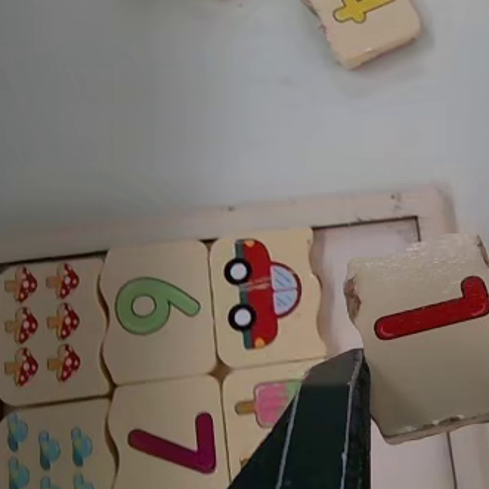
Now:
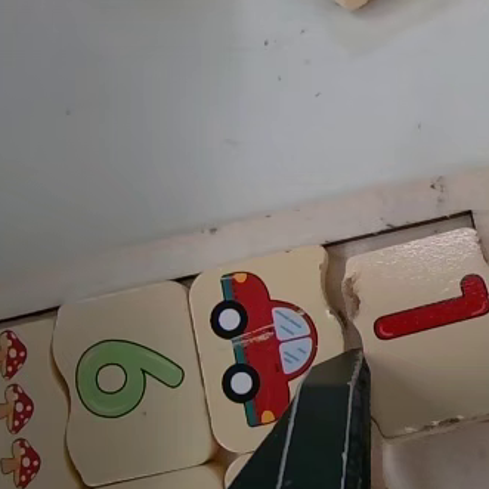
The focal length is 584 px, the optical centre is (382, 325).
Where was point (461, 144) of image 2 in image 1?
[415, 170]
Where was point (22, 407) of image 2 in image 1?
[70, 320]
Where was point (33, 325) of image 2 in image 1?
[86, 262]
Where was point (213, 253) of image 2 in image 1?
[230, 224]
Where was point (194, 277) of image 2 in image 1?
[213, 240]
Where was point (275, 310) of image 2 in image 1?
[273, 268]
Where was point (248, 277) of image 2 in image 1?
[255, 243]
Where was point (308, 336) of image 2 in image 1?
[294, 288]
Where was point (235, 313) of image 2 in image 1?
[243, 268]
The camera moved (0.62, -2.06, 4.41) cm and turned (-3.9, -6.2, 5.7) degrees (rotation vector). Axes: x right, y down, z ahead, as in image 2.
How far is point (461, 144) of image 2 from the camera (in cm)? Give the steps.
Same point in image 1: (415, 170)
Lens distortion: small
Corrected for the turn = (415, 170) rotated by (3.9, 6.2, -5.7) degrees = (462, 119)
Disparity in y = 119 − 144 = -25 px
Pixels from centre = 119 − 325 = -206 px
Depth = (focal length × move down − pixels from centre × move ahead) / disparity = (584 × (-2.06) − (-206) × 4.41) / (-25) = (-1203.04 − (-908.46)) / (-25) = -294.58 / (-25) = 11.8 cm
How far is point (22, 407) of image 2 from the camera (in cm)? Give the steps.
Same point in image 1: (70, 320)
Lens distortion: small
Corrected for the turn = (70, 320) rotated by (3.9, 6.2, -5.7) degrees = (146, 308)
Disparity in x = 146 − 22 = 124 px
Pixels from centre = 146 − 382 = -236 px
Depth = (focal length × move right − pixels from centre × move ahead) / disparity = (584 × 0.62 − (-236) × 4.41) / 124 = (362.08 − (-1040.76)) / 124 = 1402.84 / 124 = 11.3 cm
